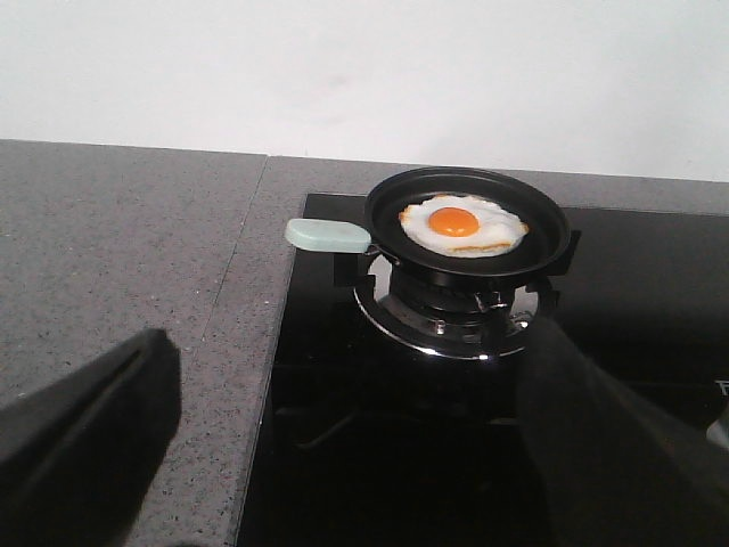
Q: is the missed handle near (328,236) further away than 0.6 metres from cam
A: no
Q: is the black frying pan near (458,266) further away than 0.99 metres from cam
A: no
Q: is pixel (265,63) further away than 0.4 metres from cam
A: yes
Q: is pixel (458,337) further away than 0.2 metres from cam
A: yes
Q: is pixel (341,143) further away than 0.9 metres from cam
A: no
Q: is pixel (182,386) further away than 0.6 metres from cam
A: no
